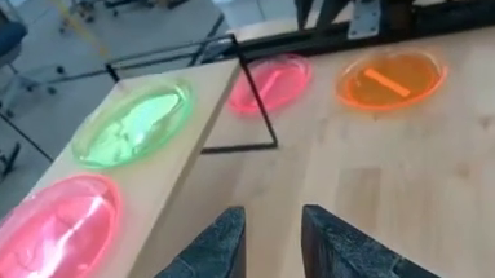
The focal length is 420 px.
> I want to know how far the green plate at (128, 129) is from the camera.
(a) 159.6cm
(b) 87.0cm
(c) 47.4cm
(c)
> What do the fingertips have to move, sideways, up/down and forward/back, to reach the pink plate at (36, 255)?
(a) right: 19.0cm, up: 15.5cm and forward: 22.3cm
(b) left: 19.0cm, down: 15.5cm and forward: 22.3cm
(c) left: 19.0cm, up: 15.5cm and forward: 22.3cm
(d) right: 19.0cm, down: 15.5cm and forward: 22.3cm
(b)
> For alignment with the green plate at (128, 129), would you move the gripper left or right?
(a) right
(b) left
(b)
